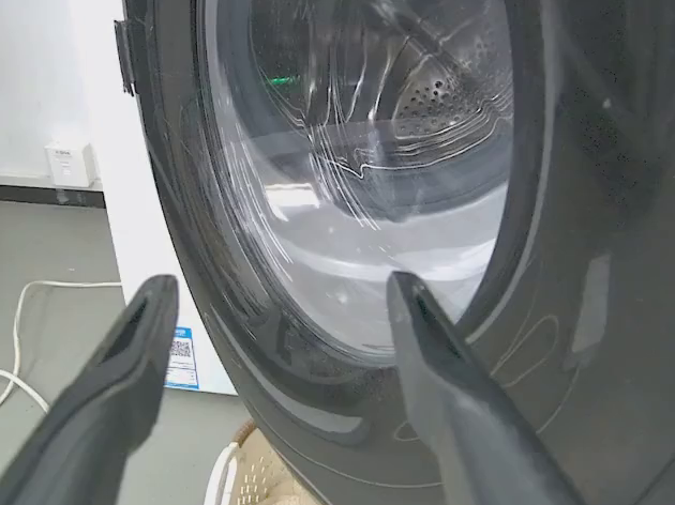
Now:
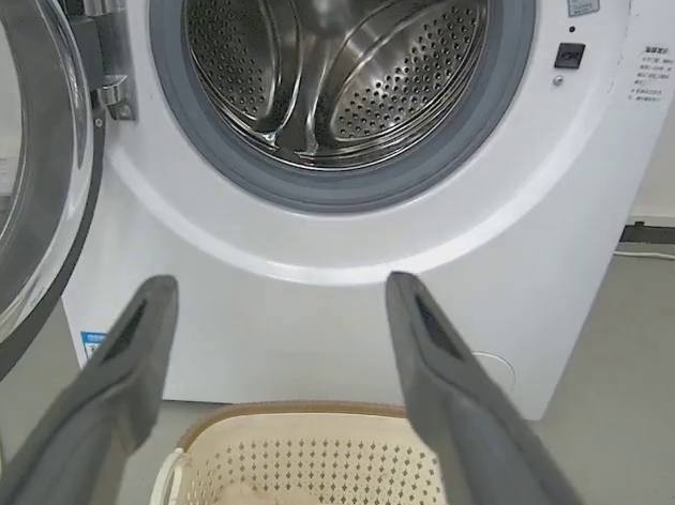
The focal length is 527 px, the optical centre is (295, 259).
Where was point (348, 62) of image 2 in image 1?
[409, 60]
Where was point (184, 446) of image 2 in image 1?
[240, 440]
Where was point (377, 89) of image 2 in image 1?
[437, 88]
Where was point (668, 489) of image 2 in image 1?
out of view
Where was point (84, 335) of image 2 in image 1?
hidden
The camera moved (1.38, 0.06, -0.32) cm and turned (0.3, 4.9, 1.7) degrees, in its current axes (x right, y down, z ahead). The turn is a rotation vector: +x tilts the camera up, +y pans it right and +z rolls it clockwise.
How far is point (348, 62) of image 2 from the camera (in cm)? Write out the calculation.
Same point in image 1: (409, 60)
Lens distortion: small
With the camera's turn undone = (409, 60) rotated by (-0.3, -4.9, -1.7) degrees = (357, 63)
Shift in x = 357 - 348 = 9 px, too small to triangulate
Depth: about 79.9 cm
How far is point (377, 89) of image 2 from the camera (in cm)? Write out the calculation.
Same point in image 1: (437, 88)
Lens distortion: small
With the camera's turn undone = (437, 88) rotated by (-0.3, -4.9, -1.7) degrees = (384, 91)
Shift in x = 384 - 377 = 7 px, too small to triangulate
Depth: about 79.8 cm
